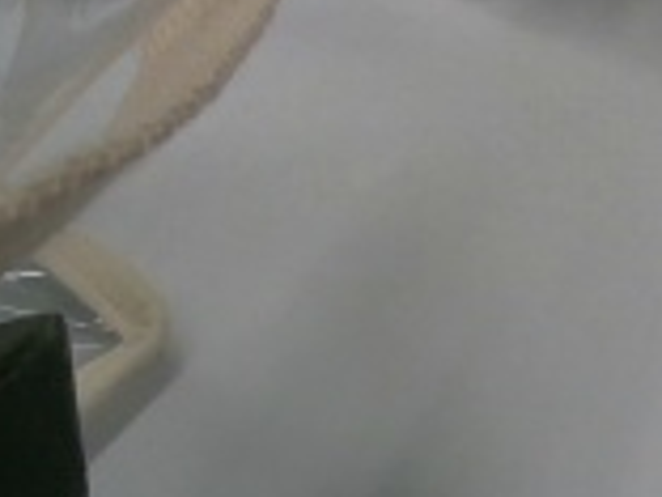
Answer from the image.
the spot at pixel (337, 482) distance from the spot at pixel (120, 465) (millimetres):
38
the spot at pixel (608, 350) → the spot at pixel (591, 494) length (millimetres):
37
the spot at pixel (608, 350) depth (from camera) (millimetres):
194
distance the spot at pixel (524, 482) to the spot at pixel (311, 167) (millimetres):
94
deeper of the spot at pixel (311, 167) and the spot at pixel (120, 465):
spot at pixel (311, 167)
